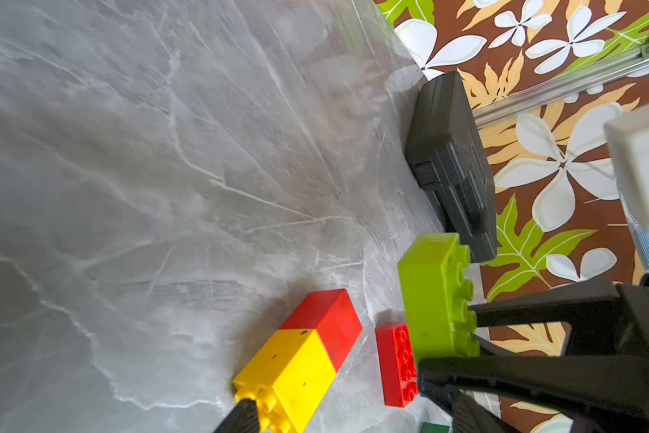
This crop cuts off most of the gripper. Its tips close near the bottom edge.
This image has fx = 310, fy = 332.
TCP advance needed to reach the lime-green long brick @ 437,292 = 41 millimetres
the yellow brick @ 288,377 forward offset from the fingertips along the tool axis = 49 millimetres
up-down alignment to the lime-green long brick @ 437,292, tool frame = 14 millimetres up
